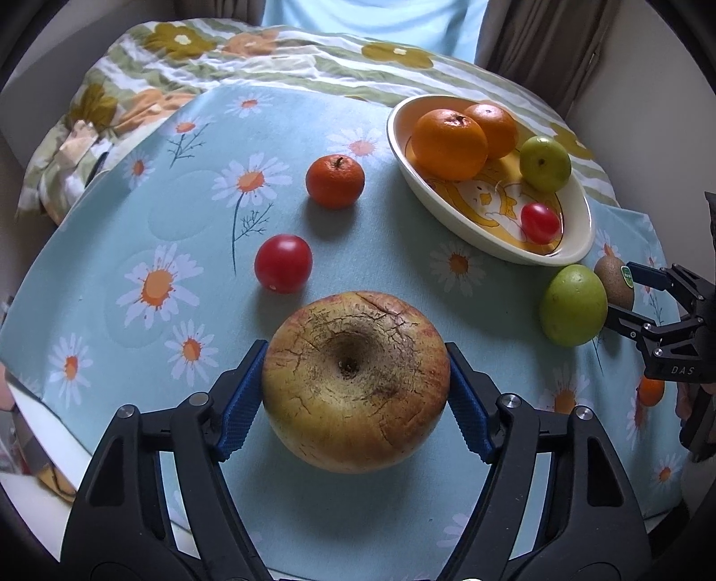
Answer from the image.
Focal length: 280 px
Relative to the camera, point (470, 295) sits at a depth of 17 centimetres.
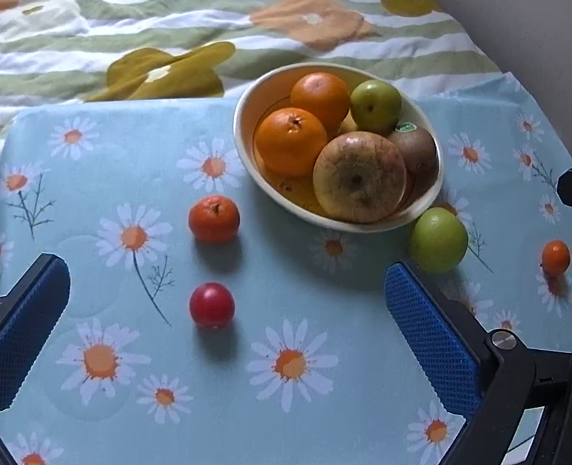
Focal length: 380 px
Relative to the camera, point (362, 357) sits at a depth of 27 centimetres.
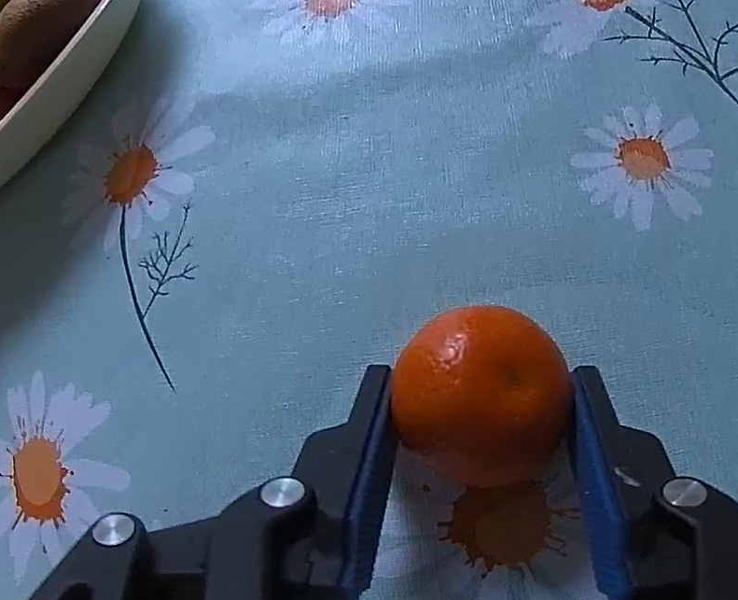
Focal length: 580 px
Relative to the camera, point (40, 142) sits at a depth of 18 centimetres.
